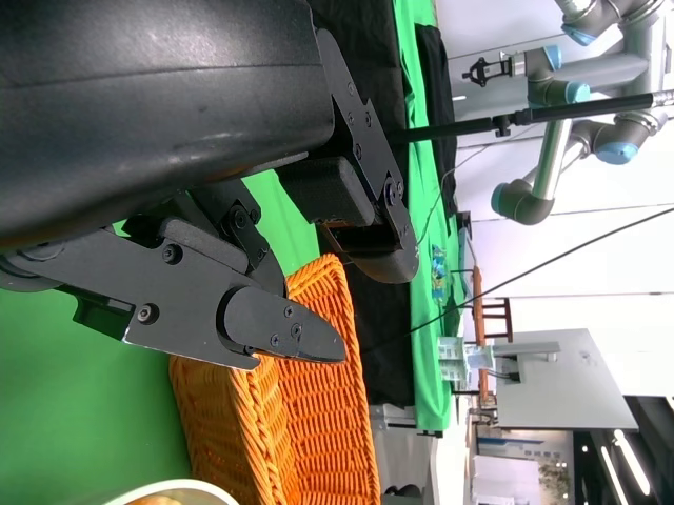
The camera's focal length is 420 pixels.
### Please verify whether the lens is less than 0.09 m from pixel column 212, row 103. Return a boolean.
true

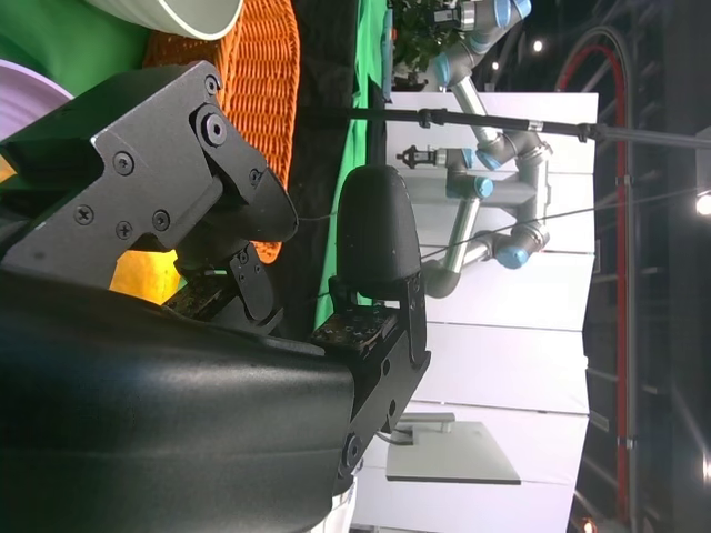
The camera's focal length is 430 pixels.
### Please verify whether the lens is less than 0.6 m from pixel column 304, row 245. Return a boolean.
false

